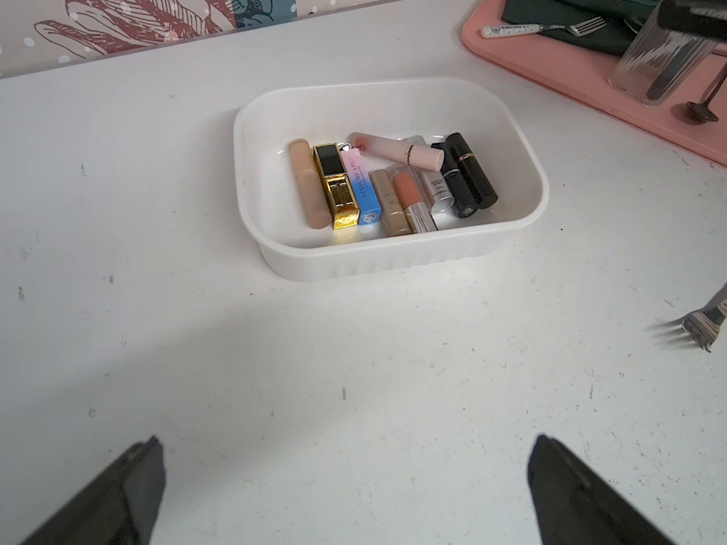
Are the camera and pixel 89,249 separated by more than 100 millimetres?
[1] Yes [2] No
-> [1]
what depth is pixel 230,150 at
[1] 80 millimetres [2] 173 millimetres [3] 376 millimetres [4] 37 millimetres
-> [3]
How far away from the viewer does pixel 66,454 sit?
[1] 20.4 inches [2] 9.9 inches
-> [2]
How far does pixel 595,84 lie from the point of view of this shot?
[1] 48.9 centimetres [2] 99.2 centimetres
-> [1]
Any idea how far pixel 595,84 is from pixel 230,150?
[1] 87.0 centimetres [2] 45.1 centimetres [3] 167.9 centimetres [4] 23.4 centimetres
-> [2]
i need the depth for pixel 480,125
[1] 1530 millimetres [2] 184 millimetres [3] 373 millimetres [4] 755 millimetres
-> [3]
